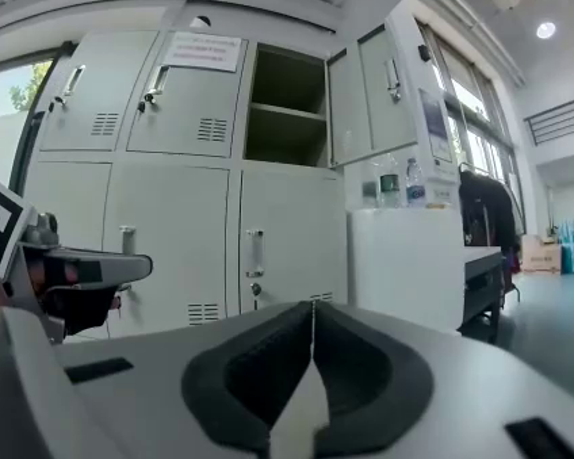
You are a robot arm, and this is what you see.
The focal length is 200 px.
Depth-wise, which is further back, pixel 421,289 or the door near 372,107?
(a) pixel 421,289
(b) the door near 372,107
a
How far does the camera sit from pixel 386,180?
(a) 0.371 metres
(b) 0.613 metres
b
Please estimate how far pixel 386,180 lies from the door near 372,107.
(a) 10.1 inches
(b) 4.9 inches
a
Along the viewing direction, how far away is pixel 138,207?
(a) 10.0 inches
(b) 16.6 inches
b
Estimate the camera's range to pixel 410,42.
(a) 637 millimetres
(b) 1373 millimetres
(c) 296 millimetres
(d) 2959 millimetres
b
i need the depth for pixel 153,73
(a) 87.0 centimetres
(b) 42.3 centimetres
b
